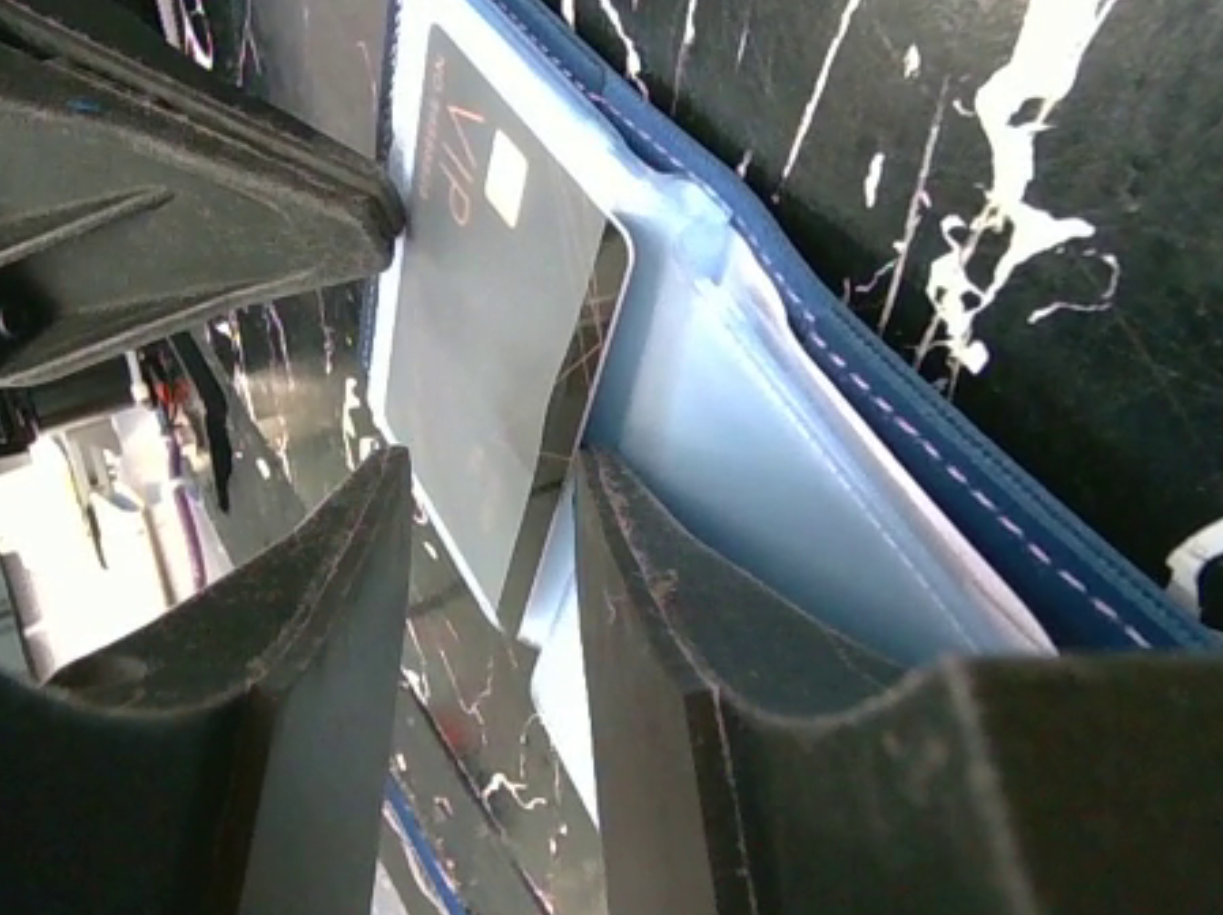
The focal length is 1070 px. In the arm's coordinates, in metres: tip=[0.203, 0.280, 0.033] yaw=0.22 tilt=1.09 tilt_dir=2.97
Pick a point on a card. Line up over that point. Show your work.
Card: at (516, 265)
Where the gripper would land: (536, 456)
Gap right in the picture ≈ -0.007 m
Gap up in the picture ≈ 0.026 m
Picture right, in the arm's axes = (cos(yaw), sin(yaw)) = (cos(0.22), sin(0.22)) = (0.976, 0.218)
Picture up, in the arm's axes = (-sin(yaw), cos(yaw)) = (-0.218, 0.976)
Move = gap right · picture right + gap up · picture up = -0.007 · (0.976, 0.218) + 0.026 · (-0.218, 0.976) = (-0.013, 0.024) m
Target = tip + move = (0.203, 0.280) + (-0.013, 0.024) = (0.190, 0.304) m
Length of the move = √((-0.013)² + 0.024²) = 0.027 m
Lined up already (within 0.02 m)? 0.027 ≥ 0.02, so no
